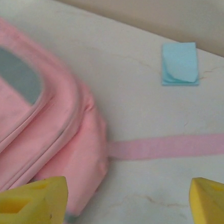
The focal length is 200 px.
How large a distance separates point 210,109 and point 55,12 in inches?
13.36

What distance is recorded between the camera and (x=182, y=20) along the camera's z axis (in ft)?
0.939

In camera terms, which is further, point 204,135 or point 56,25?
point 56,25

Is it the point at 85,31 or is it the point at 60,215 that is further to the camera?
the point at 85,31

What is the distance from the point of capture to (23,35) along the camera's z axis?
0.274 m

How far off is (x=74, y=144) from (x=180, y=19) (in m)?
0.232

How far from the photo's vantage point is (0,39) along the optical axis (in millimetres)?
274

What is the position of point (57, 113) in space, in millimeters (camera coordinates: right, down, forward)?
(-58, 1, 218)

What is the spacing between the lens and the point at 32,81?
9.15 inches

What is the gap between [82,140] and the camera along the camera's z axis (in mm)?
211

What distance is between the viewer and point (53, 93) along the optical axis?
0.231m

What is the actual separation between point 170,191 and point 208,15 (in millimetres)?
231

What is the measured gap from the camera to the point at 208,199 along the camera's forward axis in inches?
2.81

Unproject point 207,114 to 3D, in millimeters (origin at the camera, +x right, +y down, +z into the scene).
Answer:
(128, 3, 258)

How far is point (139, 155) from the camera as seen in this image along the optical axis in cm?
25.5

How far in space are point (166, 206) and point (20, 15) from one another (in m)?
0.436

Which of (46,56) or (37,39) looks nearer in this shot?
(46,56)
